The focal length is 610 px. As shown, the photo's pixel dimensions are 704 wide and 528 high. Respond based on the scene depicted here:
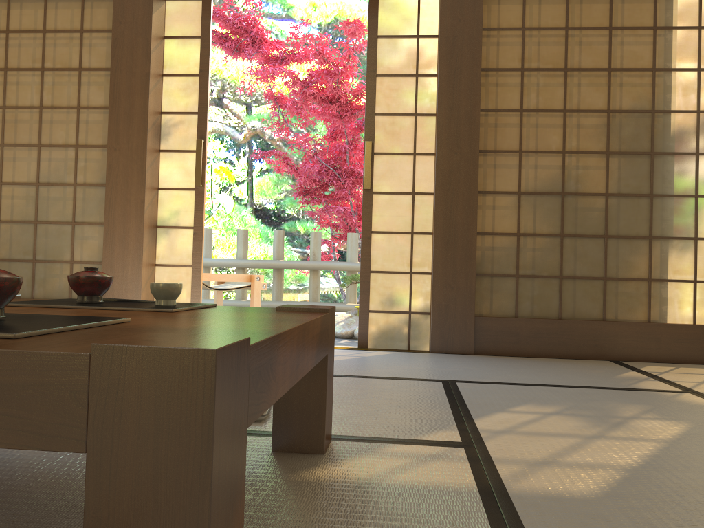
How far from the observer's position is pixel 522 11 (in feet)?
12.2

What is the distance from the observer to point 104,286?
140 cm

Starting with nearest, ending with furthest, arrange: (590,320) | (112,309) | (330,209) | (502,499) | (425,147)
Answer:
(502,499)
(112,309)
(590,320)
(425,147)
(330,209)

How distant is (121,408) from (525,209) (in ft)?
11.0

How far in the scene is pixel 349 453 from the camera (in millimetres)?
1475

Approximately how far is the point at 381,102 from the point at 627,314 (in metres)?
1.98

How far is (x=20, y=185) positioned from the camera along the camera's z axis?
3.97 metres

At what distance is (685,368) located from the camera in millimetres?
3236

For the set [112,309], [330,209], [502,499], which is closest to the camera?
[502,499]

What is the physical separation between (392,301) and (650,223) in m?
1.60

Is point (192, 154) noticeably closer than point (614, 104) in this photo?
No

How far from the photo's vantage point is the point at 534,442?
1.63 m

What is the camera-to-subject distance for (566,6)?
368 cm

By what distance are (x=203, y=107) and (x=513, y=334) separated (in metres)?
2.43

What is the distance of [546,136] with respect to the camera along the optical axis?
12.0 ft

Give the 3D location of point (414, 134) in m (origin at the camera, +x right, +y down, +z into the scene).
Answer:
(0.39, -0.82, 3.85)

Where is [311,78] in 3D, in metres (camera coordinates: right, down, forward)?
(-0.43, -2.00, 6.59)

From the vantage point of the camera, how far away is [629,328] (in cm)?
355

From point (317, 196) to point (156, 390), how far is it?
6.42 m

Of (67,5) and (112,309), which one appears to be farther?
(67,5)

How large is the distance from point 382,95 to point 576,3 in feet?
4.19

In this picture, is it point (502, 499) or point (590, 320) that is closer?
point (502, 499)

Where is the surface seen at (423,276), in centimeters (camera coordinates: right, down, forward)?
(45, 8, 383)
